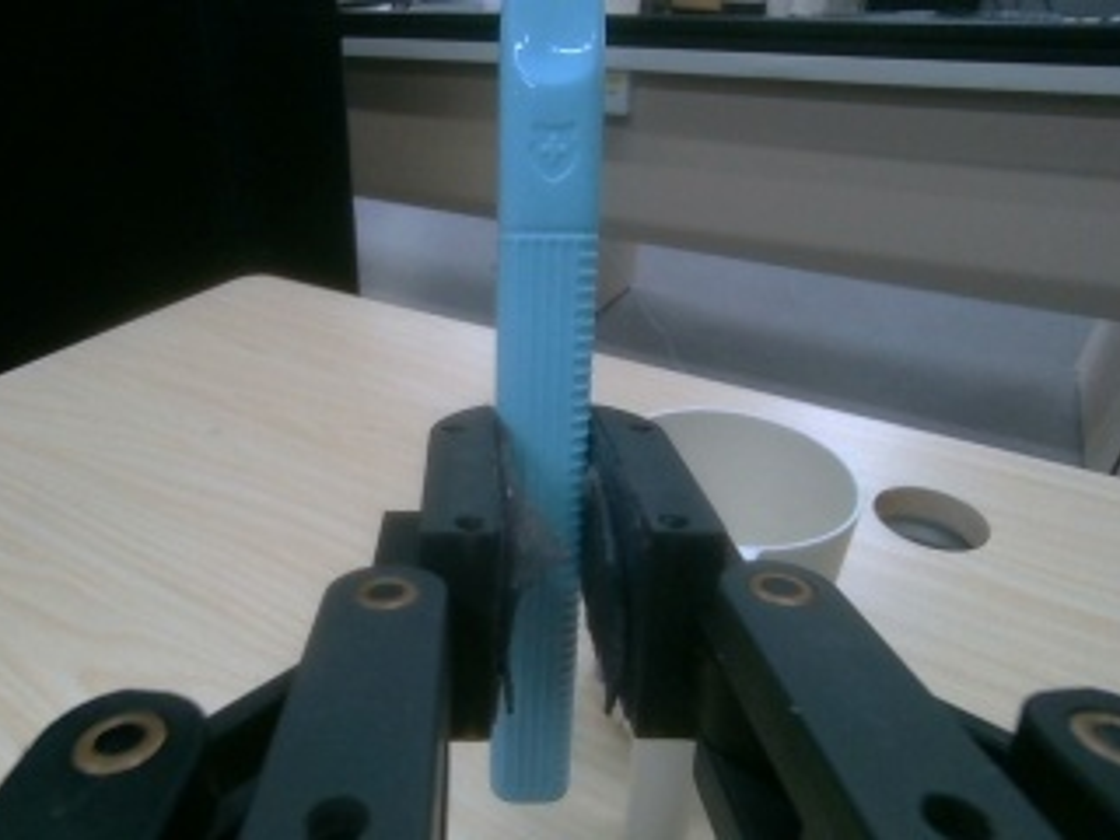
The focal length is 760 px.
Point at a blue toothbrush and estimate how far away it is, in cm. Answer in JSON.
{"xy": [551, 40], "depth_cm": 8.1}
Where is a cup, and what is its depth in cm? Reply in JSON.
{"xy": [775, 481], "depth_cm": 25.6}
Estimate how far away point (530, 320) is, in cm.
9.0
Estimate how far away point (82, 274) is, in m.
1.09
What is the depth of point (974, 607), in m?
0.31
